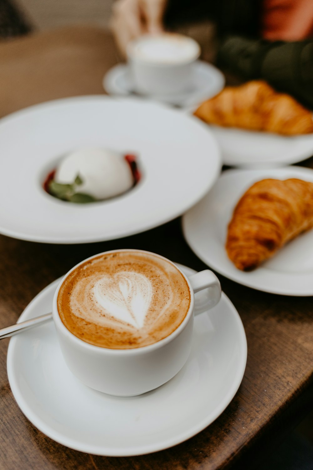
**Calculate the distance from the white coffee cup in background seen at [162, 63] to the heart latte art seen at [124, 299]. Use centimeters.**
46.9cm.

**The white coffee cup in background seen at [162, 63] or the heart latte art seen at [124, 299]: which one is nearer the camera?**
The heart latte art.

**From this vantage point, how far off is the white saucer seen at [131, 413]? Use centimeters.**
35.0cm.

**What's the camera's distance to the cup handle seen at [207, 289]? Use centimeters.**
38.6cm.

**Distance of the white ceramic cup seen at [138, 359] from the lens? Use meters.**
0.333m.

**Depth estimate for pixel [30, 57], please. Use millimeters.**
949mm.

